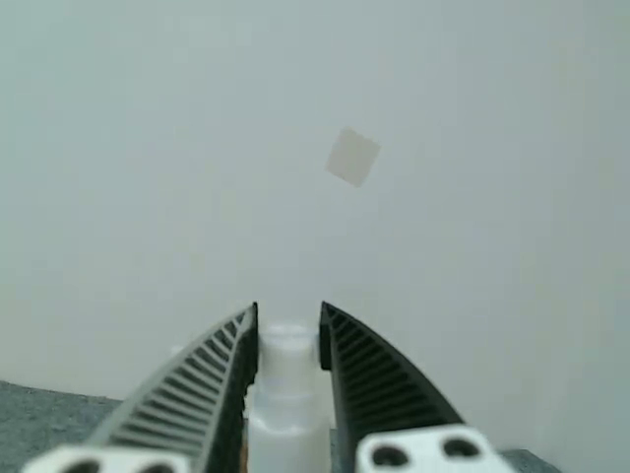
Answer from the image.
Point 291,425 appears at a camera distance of 13.1 centimeters.
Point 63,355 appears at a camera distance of 49.7 centimeters.
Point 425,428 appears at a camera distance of 8.2 centimeters.
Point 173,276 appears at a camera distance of 51.8 centimeters.
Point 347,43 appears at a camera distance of 50.8 centimeters.
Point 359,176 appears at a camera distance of 55.9 centimeters.
